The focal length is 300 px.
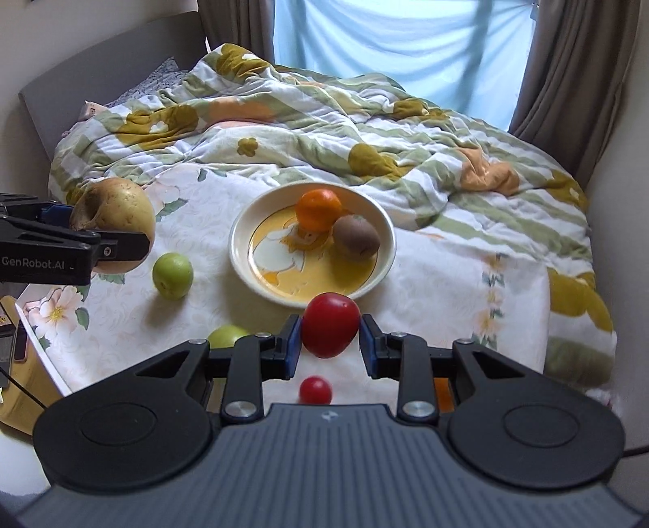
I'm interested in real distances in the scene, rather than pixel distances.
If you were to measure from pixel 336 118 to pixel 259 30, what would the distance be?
84.3 cm

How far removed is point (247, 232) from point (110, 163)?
801 millimetres

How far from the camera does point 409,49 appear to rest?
1.16 metres

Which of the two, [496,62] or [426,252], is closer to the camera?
[426,252]

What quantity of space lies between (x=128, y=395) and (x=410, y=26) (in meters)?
1.53

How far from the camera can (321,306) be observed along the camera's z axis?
13.3 centimetres

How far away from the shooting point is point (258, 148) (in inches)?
31.17

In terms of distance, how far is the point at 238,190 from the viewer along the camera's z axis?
44.5 cm

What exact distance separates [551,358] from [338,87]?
1139 mm

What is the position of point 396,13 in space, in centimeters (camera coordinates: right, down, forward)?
(31.4, -108.9, 105.6)

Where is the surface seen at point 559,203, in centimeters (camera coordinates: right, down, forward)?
(71.4, -14.2, 72.2)

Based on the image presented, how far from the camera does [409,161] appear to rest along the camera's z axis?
0.80 meters

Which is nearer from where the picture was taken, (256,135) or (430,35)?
(256,135)

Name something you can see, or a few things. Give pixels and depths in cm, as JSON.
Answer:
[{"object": "floral cloth", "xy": [446, 284], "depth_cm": 34.6}, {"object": "green apple", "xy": [172, 276], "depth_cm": 29.5}, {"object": "bowl", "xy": [243, 260], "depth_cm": 34.0}, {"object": "red tomato", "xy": [331, 331], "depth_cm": 12.7}, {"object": "kiwi", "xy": [356, 236], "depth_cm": 33.5}]

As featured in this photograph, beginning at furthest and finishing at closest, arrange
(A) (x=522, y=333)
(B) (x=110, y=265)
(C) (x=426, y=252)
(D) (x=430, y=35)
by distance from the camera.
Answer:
(D) (x=430, y=35) > (C) (x=426, y=252) > (A) (x=522, y=333) > (B) (x=110, y=265)

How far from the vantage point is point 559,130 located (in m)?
0.93

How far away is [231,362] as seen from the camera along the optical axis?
0.256 ft

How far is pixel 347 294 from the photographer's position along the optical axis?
0.33 meters
